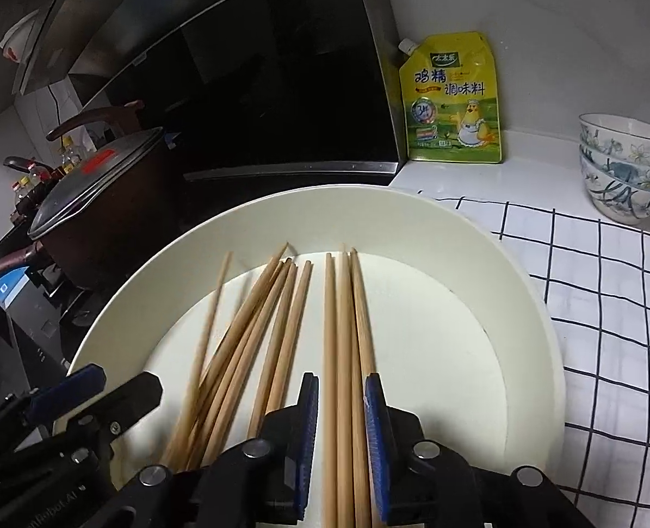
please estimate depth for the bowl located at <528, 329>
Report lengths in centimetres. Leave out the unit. 12.7
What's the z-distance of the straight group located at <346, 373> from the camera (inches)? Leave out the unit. 7.2
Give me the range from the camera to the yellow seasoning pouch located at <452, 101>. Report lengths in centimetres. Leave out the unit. 36.6
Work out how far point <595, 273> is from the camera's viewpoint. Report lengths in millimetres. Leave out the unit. 208
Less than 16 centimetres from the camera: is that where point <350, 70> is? No.
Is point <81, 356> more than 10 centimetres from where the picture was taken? Yes.
